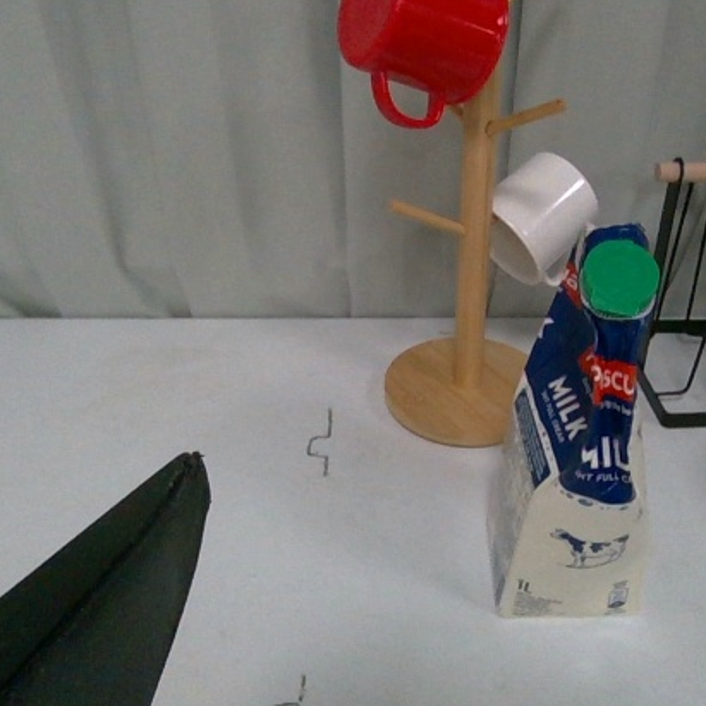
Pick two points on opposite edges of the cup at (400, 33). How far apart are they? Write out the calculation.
Real span ≈ 8.9 cm
Endpoints: (339, 13), (494, 64)
Span in the image = sqrt((494 - 339)^2 + (64 - 13)^2) = 163 px
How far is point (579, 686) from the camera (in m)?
0.334
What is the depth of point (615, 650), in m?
0.350
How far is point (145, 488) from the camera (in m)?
0.088
